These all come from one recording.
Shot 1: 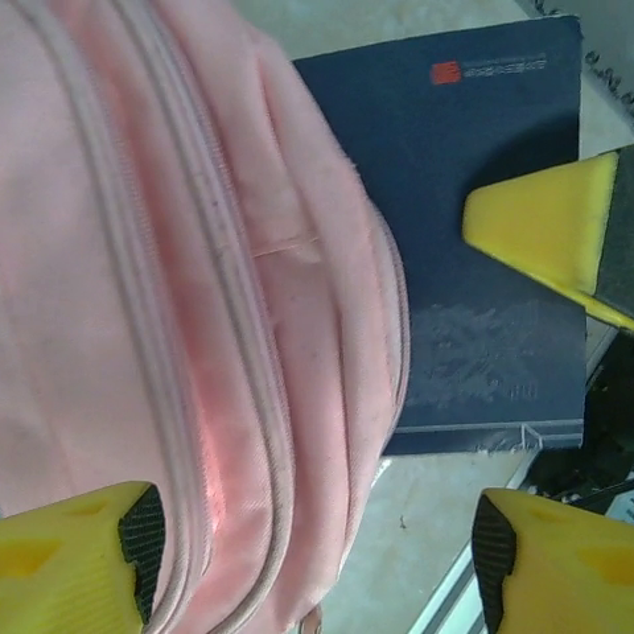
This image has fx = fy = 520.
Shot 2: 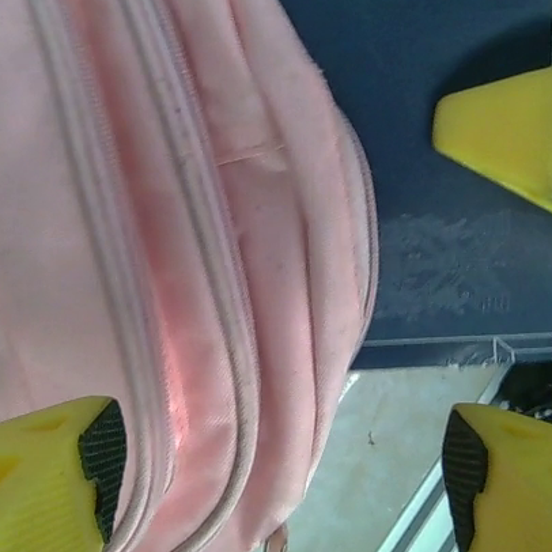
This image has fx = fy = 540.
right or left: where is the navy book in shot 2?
right
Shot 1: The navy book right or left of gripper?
right
